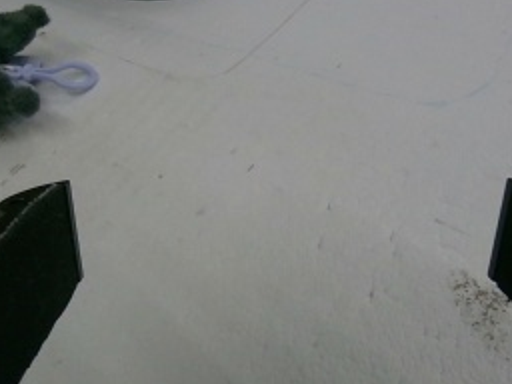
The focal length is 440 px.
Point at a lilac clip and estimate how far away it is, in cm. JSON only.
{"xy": [25, 71], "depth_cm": 26.1}
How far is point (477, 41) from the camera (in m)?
0.241
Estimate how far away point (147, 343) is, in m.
0.156
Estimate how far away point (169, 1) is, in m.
0.330
